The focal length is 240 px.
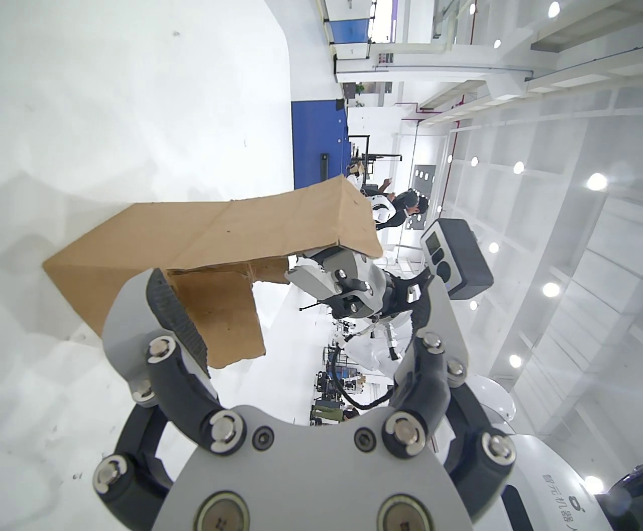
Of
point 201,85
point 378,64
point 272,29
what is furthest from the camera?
point 378,64

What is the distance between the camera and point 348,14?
4117 millimetres

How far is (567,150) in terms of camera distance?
367.0cm

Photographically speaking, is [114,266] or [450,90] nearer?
[114,266]

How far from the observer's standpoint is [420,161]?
6.574 metres

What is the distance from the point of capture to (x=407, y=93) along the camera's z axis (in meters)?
6.098

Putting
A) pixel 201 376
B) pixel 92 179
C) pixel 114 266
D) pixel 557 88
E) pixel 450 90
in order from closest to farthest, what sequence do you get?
pixel 201 376 → pixel 114 266 → pixel 92 179 → pixel 557 88 → pixel 450 90

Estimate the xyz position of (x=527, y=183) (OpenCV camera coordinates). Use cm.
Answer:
(424.5, -175.4, 449.7)

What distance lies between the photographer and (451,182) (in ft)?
21.538

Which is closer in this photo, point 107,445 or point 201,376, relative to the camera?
point 201,376

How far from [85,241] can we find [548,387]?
7.049m

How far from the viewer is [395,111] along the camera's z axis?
6252 millimetres

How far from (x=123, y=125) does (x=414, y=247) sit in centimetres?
700.2

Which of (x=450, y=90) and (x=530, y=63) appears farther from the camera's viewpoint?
(x=450, y=90)

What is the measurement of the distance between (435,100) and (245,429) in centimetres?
834.4

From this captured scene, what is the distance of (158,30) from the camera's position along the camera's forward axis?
0.178 metres

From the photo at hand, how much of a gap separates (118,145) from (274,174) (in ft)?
1.176

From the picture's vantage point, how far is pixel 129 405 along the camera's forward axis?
0.179 m

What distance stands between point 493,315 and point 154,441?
695.4cm

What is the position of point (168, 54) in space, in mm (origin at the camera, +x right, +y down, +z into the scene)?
(-125, -187, 192)

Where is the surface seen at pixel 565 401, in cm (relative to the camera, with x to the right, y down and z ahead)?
(488.1, 248.6, 418.4)

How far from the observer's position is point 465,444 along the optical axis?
0.067 meters

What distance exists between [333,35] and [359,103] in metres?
1.933
